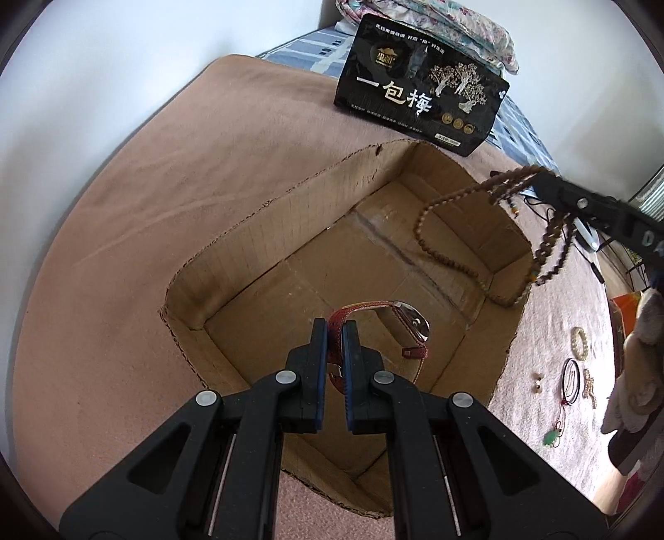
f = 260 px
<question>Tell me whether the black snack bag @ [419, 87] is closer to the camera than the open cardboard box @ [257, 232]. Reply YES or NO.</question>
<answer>NO.</answer>
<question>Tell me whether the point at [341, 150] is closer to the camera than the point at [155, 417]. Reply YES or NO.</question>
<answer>NO.</answer>
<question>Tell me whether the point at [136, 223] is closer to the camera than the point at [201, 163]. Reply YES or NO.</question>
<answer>YES.</answer>
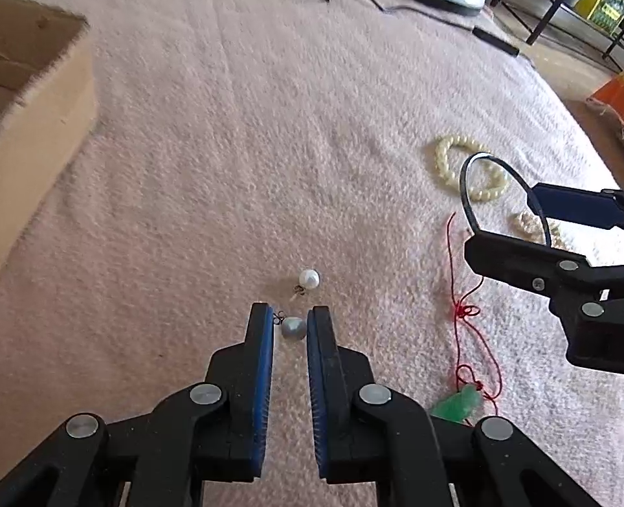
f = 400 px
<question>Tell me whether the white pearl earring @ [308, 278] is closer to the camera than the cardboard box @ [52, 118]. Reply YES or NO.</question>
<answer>NO.</answer>
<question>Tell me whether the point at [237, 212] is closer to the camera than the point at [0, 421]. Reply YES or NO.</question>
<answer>NO.</answer>
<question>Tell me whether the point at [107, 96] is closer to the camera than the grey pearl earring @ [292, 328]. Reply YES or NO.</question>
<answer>NO.</answer>
